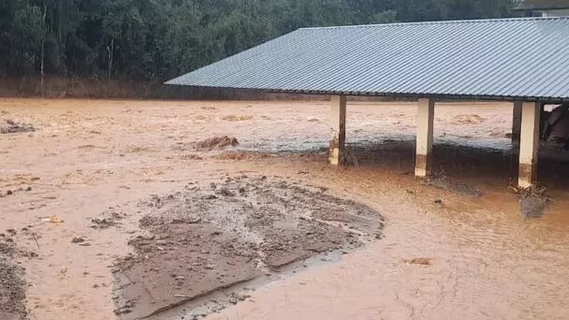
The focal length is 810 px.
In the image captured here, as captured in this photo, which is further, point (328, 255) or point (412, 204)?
point (412, 204)

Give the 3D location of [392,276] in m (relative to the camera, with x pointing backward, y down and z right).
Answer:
(-9.72, 1.41, 1.31)

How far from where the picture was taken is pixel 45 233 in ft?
35.2

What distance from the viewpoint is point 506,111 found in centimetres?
3674

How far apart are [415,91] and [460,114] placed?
19.7 m

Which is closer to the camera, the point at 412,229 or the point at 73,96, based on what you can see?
the point at 412,229

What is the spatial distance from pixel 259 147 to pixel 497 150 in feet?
20.9

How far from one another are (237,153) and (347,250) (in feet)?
30.2

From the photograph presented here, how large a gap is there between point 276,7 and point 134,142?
28516mm

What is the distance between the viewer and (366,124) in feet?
92.2

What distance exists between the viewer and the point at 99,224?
11.4m

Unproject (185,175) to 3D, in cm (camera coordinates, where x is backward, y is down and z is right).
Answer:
(-1625, 31, -199)

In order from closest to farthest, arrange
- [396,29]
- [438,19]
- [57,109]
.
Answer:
[396,29] → [57,109] → [438,19]

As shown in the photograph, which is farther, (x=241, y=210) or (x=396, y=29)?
(x=396, y=29)

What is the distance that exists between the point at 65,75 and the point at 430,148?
2383 centimetres

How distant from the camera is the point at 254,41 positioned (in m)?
43.4

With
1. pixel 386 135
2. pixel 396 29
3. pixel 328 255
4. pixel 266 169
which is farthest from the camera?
pixel 386 135

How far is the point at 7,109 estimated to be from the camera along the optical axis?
2835cm

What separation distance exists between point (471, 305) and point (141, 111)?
23440mm

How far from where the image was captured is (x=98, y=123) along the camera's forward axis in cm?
2577

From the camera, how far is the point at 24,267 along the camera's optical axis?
911 centimetres

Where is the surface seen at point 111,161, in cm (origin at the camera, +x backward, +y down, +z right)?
(-1791, 3, -383)

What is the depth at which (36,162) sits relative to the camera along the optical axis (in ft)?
56.6
